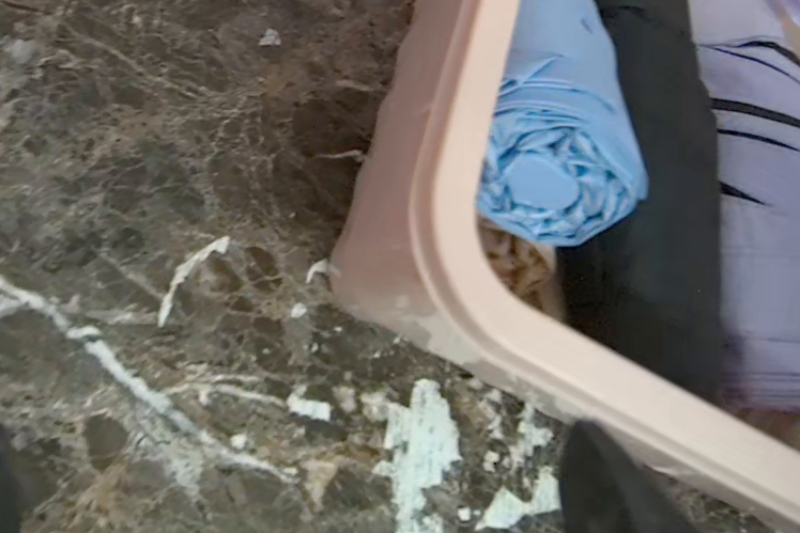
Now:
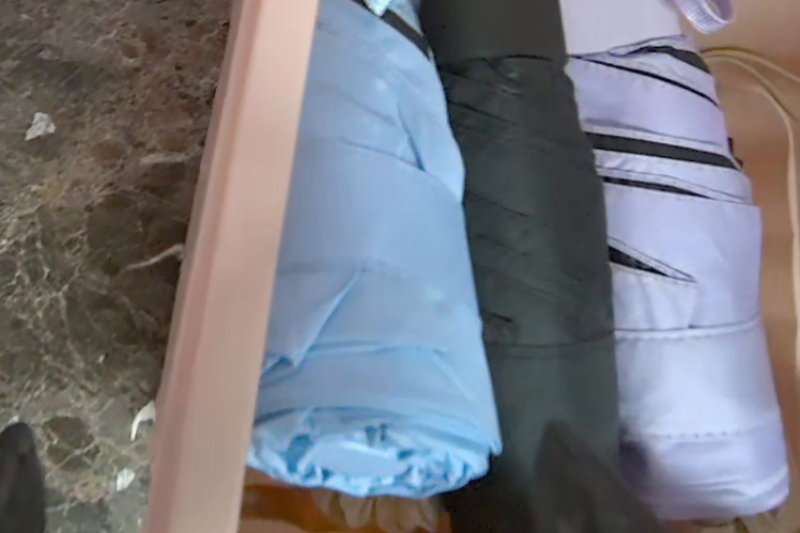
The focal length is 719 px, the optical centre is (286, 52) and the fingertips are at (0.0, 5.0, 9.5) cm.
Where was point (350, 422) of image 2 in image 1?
[551, 122]
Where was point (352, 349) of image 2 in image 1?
[554, 86]
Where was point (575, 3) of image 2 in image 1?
[700, 4]
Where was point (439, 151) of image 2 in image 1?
[599, 34]
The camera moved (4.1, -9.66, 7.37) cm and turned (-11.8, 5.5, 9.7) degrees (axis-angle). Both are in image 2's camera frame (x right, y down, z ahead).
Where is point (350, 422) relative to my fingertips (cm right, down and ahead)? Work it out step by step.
In image 1: (551, 122)
Lens distortion: small
With the camera's turn undone = (551, 122) rotated by (11.8, -5.5, -9.7) degrees = (472, -65)
Shift in y = -65 - 422 = -487 px
Pixels from centre = -65 - 52 = -117 px
Depth = (focal length * move down - pixels from centre * move ahead) / shift = (719 * (-9.66) - (-117) * 7.37) / (-487) = (-6945.54 - (-862.29)) / (-487) = -6083.25 / (-487) = 12.5 cm
Right of the camera ≈ 1.1 cm
Down from the camera ≈ 6.0 cm
Offset = (right, down, depth) - fingertips = (1.1, 6.0, 12.5) - (0.0, 5.0, 9.5) = (1.1, 1.0, 3.0) cm
Between the fingers? no
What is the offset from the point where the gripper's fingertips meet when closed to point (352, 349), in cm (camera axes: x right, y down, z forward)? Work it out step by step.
In image 1: (554, 86)
Lens distortion: small
With the camera's turn undone = (554, 86) rotated by (11.8, -5.5, -9.7) degrees = (471, -101)
Shift in y = -101 - 349 = -450 px
Pixels from centre = -101 - 52 = -153 px
Depth = (focal length * move down - pixels from centre * move ahead) / shift = (719 * (-9.66) - (-153) * 7.37) / (-450) = (-6945.54 - (-1127.61)) / (-450) = -5817.93 / (-450) = 12.9 cm
Right of the camera ≈ 1.2 cm
Down from the camera ≈ 5.0 cm
Offset = (right, down, depth) - fingertips = (1.2, 5.0, 12.9) - (0.0, 5.0, 9.5) = (1.2, 0.0, 3.4) cm
Between the fingers? no
